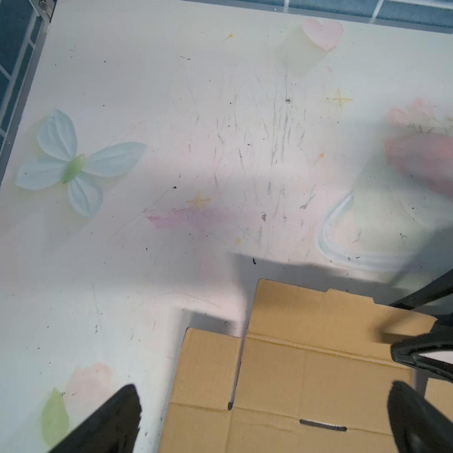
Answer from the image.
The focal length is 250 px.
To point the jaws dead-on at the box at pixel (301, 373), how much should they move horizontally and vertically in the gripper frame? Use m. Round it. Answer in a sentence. Shift 0.04 m right and 0.10 m down.
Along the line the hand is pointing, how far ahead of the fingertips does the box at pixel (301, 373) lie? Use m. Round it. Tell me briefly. Approximately 0.09 m.
